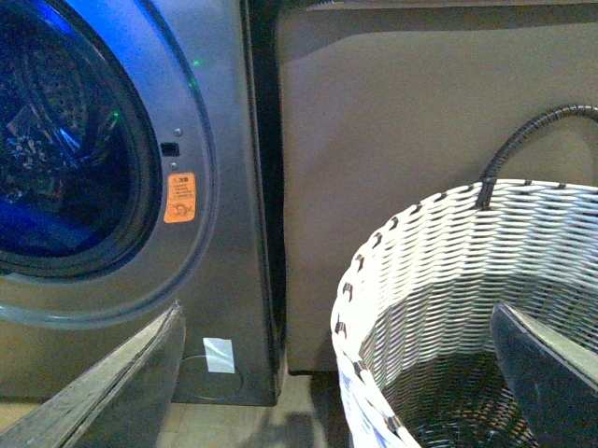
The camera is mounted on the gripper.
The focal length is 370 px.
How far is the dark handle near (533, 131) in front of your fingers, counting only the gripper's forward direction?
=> about 0.275 meters
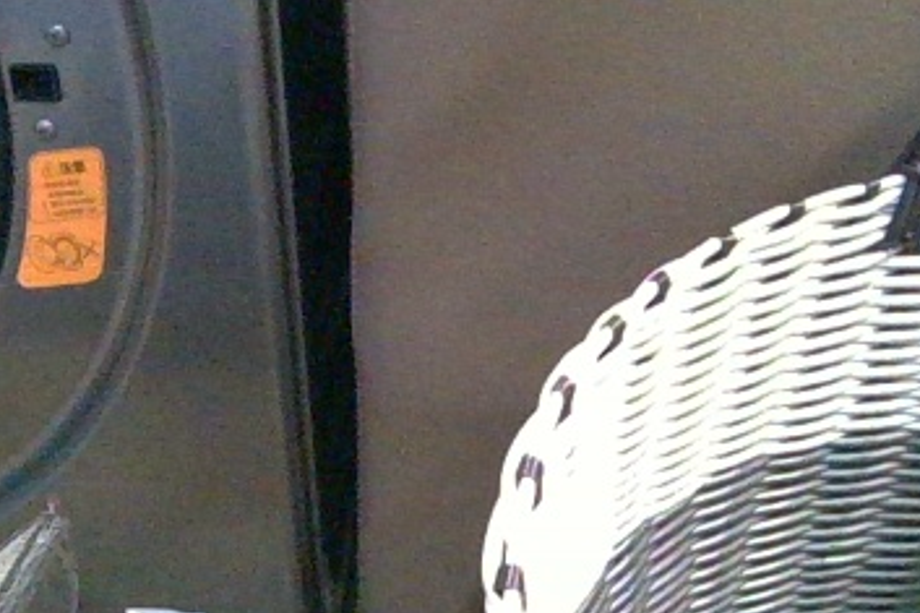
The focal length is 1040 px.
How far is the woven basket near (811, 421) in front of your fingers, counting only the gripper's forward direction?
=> about 0.258 meters
